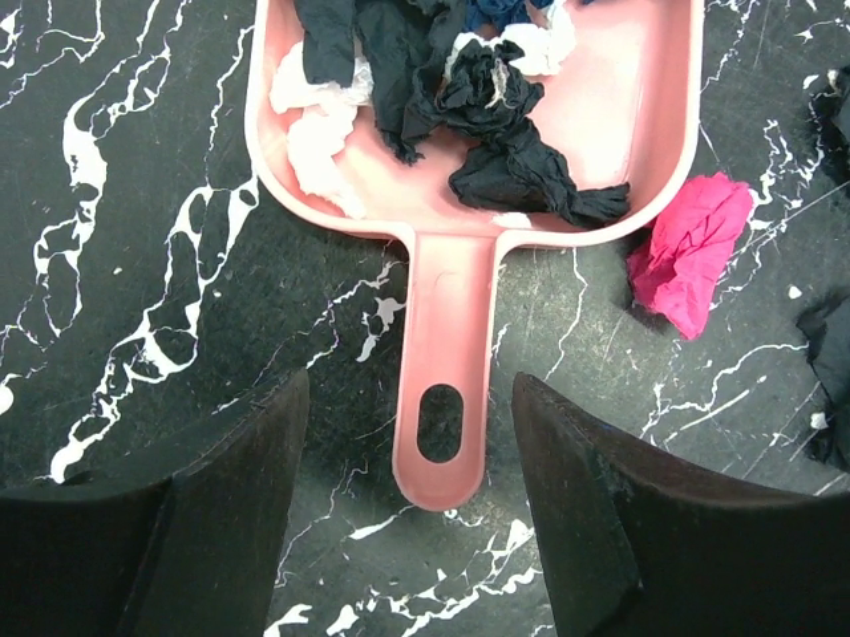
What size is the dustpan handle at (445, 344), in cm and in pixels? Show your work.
Actual span ≈ 7.9 cm
Edges: (435, 510), (453, 236)
Span in pixels = √((453 - 435)² + (510 - 236)²) = 275 px
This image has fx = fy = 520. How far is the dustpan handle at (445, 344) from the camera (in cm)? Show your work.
Depth = focal length · actual span / span in pixels = 520 · 7.9 / 275 = 14.9 cm
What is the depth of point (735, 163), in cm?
18.6
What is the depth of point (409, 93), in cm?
15.8
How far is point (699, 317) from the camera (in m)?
0.171
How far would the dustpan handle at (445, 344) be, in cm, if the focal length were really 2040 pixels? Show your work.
Depth = focal length · actual span / span in pixels = 2040 · 7.9 / 275 = 58.6 cm
